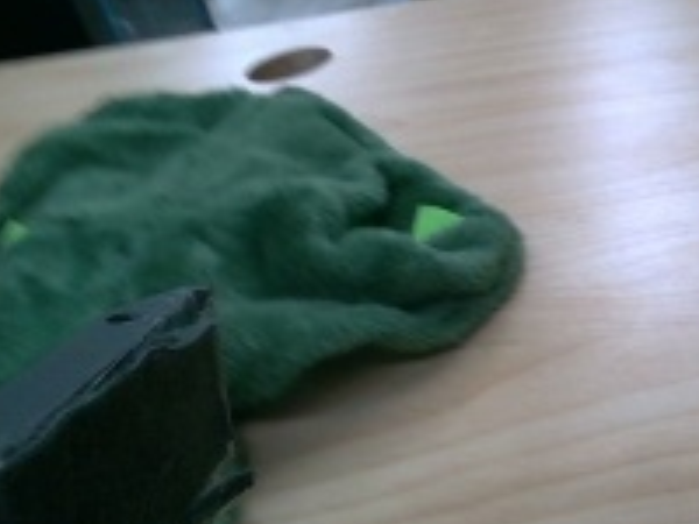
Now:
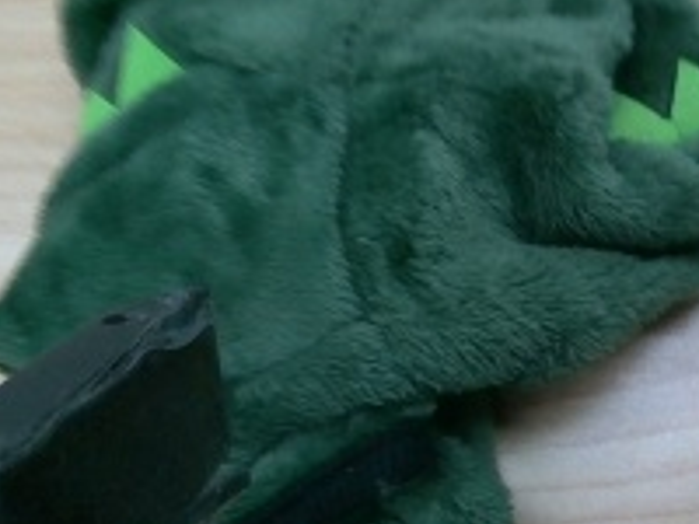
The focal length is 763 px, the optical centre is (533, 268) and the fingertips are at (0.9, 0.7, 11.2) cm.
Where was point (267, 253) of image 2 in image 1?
[60, 321]
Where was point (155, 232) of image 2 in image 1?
out of view
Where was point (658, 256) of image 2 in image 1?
[374, 303]
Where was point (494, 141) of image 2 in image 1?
[249, 243]
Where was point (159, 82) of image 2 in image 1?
[15, 240]
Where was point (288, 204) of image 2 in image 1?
[84, 293]
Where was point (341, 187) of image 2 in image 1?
[128, 281]
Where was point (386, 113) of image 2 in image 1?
[172, 235]
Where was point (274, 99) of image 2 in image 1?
[92, 238]
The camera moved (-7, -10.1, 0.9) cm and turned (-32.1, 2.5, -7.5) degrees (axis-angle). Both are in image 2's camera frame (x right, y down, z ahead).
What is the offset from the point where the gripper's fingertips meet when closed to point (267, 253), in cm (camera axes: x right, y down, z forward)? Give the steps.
Match in image 1: (60, 321)
Lens distortion: small
With the camera's turn undone = (60, 321) rotated by (32.1, -2.5, 7.5) degrees = (-42, -228)
Parallax in y = -228 − 253 = -481 px
Pixels from centre = -228 − 268 = -496 px
Depth = (focal length × move down − pixels from centre × move ahead) / parallax = (763 × (-10.1) − (-496) × 0.9) / (-481) = (-7706.3 − (-446.4)) / (-481) = -7259.9 / (-481) = 15.1 cm
Right of the camera = (x − centre x) × depth / focal length = (267 − 533) × 15.1 / 763 = -5.3 cm
Down from the camera = (y − centre y) × depth / focal length = (253 − 268) × 15.1 / 763 = -0.3 cm
From the fingertips = (right, down, depth) − fingertips = (-5.3, -0.3, 15.1) − (0.9, 0.7, 11.2) = (-6.2, -1.0, 3.9) cm
Between the fingers? no
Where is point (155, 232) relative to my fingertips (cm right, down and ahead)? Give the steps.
Match in image 1: out of view, so can't triangulate
Depth by eye ≈ 14.9 cm
Right of the camera = (x − centre x) × depth / focal length = (155 − 533) × 14.9 / 763 = -7.4 cm
Down from the camera = (y − centre y) × depth / focal length = (232 − 268) × 14.9 / 763 = -0.7 cm
From the fingertips = (right, down, depth) − fingertips = (-7.4, -0.7, 14.9) − (0.9, 0.7, 11.2) = (-8.3, -1.4, 3.7) cm
Between the fingers? no
